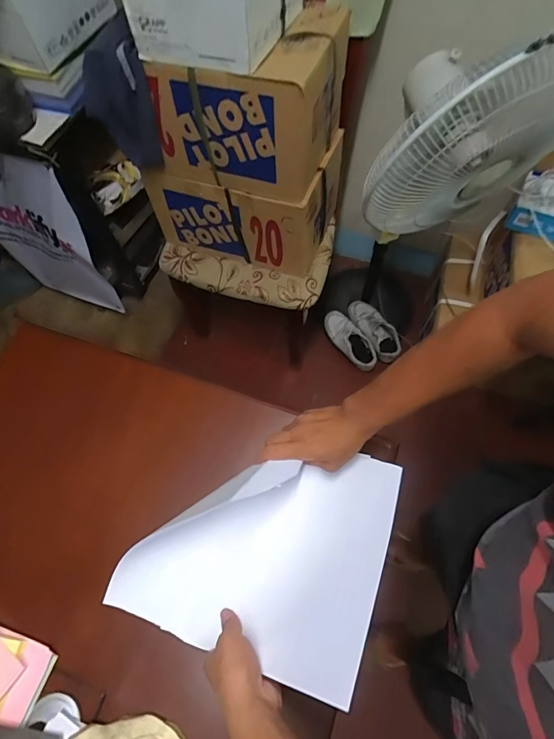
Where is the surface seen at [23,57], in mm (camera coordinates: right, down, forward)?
(-575, -708, 900)

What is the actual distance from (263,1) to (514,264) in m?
0.970

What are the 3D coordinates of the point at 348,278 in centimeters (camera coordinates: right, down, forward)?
(30.1, -38.2, 165.7)

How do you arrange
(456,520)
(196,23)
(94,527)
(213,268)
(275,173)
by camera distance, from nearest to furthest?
(456,520) < (94,527) < (196,23) < (275,173) < (213,268)

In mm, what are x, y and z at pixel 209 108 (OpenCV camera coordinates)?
(-130, -501, 759)

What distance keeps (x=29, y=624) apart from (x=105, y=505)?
16.1 cm

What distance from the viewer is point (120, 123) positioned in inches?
32.28

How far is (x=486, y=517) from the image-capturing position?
422 millimetres

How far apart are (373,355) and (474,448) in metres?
0.451

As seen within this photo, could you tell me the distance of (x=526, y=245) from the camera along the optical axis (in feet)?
3.648

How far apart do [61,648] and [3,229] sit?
1.398 m

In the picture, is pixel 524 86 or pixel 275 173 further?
pixel 275 173

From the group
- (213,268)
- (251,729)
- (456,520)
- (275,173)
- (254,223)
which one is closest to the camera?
(251,729)

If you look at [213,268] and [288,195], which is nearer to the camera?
[288,195]

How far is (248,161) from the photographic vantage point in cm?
83.4

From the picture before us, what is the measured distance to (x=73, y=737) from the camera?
45.3 centimetres

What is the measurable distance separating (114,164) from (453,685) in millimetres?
1636

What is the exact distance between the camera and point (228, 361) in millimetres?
1549

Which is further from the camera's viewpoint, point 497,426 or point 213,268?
point 497,426

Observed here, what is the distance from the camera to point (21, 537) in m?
0.548

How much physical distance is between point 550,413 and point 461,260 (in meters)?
0.564

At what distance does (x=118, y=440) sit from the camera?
61.6 centimetres

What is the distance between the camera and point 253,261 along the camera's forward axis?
1106 mm
